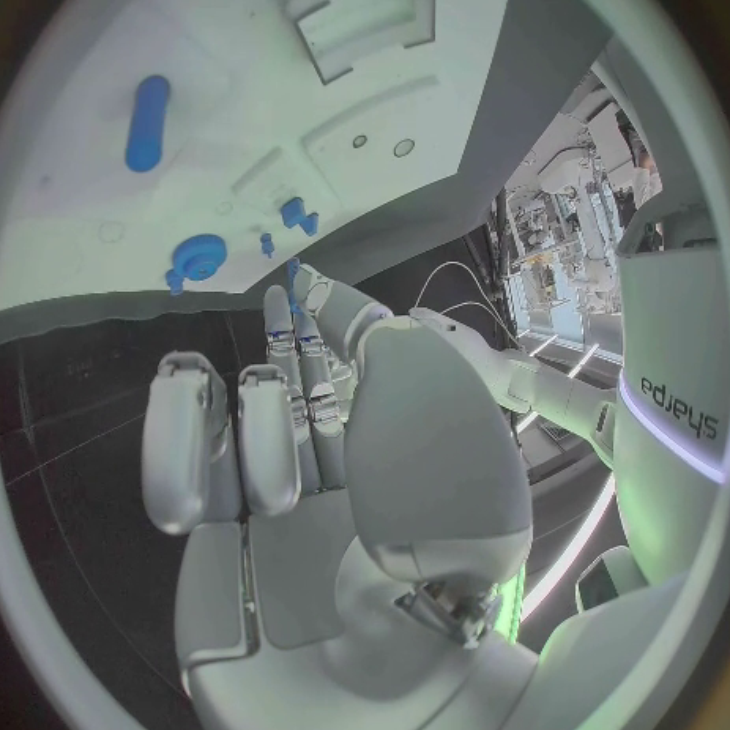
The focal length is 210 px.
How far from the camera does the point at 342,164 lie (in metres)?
0.167

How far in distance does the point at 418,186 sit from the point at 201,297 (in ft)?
1.195

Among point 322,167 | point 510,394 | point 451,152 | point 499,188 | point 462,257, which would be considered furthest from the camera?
point 462,257

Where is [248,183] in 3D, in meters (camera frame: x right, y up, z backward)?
(-0.099, 0.124, -0.140)

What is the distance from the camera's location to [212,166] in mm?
105

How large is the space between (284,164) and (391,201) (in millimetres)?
182

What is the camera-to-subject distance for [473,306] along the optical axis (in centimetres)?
67.9

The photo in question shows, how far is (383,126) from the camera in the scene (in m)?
0.136

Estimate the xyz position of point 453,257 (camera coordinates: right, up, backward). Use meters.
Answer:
(0.303, 0.292, -0.658)

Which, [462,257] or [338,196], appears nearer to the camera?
[338,196]

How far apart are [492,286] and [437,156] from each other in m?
0.569

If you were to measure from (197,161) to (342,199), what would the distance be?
0.166 metres

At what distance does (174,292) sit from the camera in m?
0.183

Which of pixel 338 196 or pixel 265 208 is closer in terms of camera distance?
pixel 265 208

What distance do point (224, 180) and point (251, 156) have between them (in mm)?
28

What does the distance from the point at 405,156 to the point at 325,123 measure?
0.337 feet

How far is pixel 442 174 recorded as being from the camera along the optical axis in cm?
24.2

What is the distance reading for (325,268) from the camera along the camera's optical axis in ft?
1.498

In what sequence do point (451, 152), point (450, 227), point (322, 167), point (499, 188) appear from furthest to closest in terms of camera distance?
point (450, 227) > point (499, 188) > point (451, 152) > point (322, 167)

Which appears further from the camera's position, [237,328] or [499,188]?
[237,328]

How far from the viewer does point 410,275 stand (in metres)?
0.675

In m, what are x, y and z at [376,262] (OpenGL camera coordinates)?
(0.032, 0.230, -0.571)

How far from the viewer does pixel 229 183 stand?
129 millimetres
